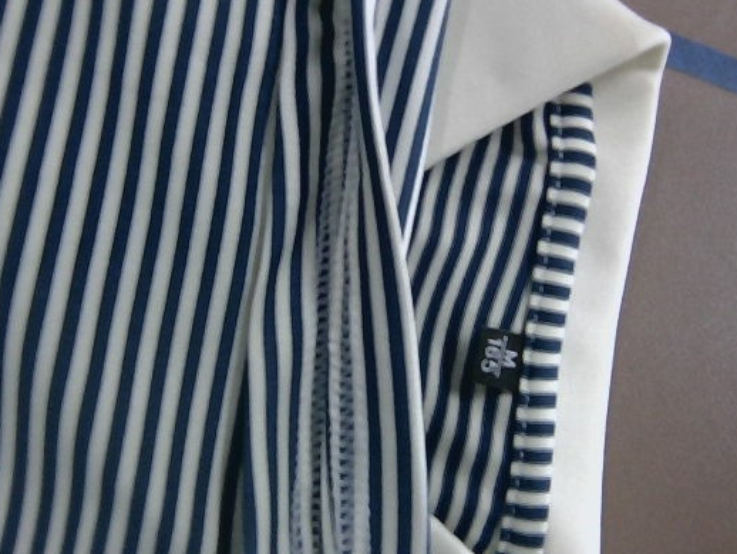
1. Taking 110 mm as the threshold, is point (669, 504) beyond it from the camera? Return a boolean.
true
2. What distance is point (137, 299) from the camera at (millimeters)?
about 134 mm
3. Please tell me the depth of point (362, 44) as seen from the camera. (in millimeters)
about 137 mm
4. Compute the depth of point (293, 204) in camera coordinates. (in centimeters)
about 14.3 cm
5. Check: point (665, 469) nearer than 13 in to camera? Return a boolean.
true
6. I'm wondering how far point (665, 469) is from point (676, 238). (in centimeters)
about 6.5 cm
